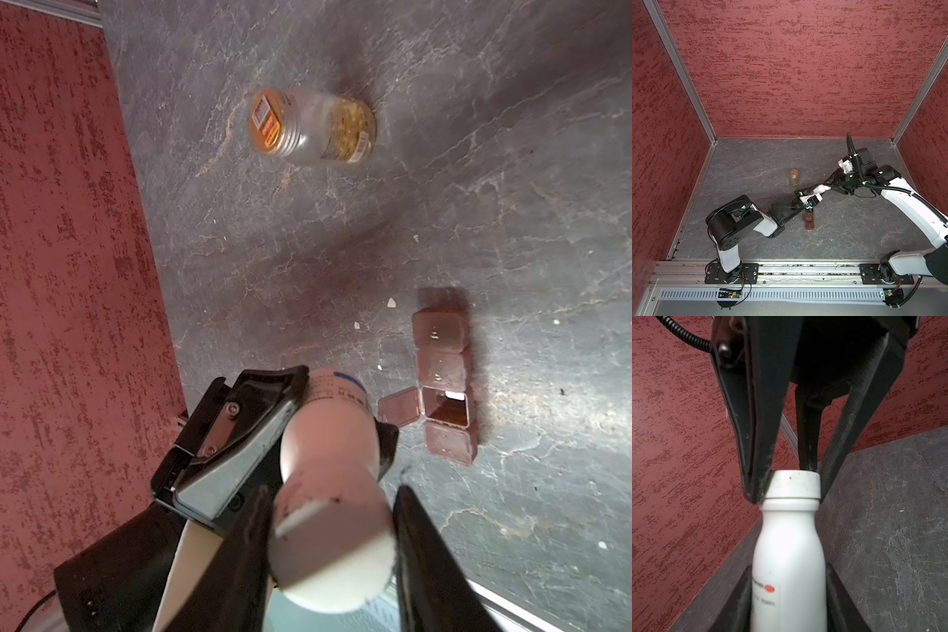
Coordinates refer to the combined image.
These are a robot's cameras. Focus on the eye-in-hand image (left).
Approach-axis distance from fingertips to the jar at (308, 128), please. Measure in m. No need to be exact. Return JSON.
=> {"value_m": 0.21}
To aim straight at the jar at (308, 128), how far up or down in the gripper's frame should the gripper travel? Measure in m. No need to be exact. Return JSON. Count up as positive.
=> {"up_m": 0.08}
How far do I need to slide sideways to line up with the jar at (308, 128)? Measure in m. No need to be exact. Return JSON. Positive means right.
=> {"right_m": -0.01}
